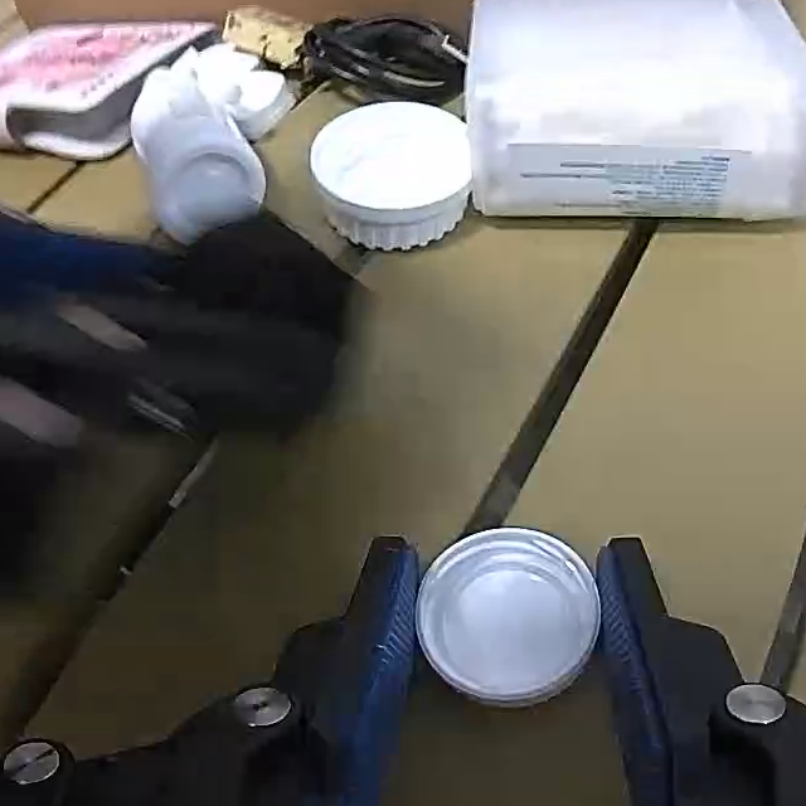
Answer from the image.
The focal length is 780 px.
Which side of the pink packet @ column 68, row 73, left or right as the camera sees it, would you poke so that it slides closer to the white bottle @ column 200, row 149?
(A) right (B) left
B
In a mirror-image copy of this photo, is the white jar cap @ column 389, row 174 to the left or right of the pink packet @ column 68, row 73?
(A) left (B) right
A
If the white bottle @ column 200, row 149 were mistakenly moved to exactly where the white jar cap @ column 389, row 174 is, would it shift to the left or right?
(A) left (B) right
B
